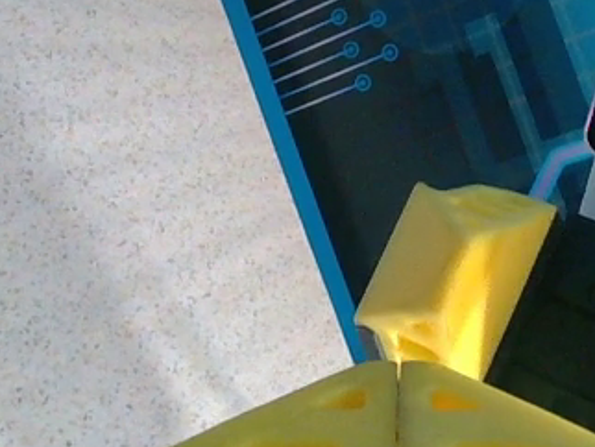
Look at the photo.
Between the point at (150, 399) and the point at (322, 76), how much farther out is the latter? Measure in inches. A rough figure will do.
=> 10
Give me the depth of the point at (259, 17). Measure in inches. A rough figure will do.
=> 31
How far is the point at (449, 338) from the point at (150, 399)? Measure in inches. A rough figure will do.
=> 16
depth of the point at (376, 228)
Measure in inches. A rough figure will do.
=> 30
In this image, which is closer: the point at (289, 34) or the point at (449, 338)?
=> point at (449, 338)
